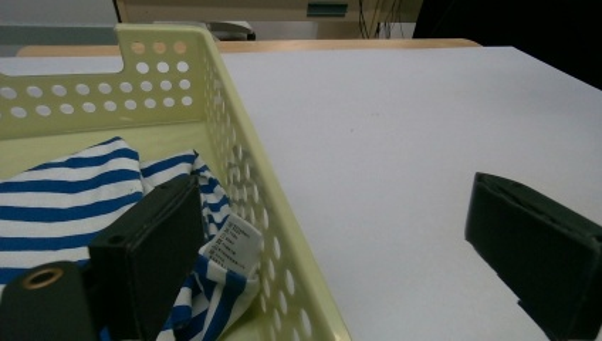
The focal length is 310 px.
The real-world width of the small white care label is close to 0.023 m.
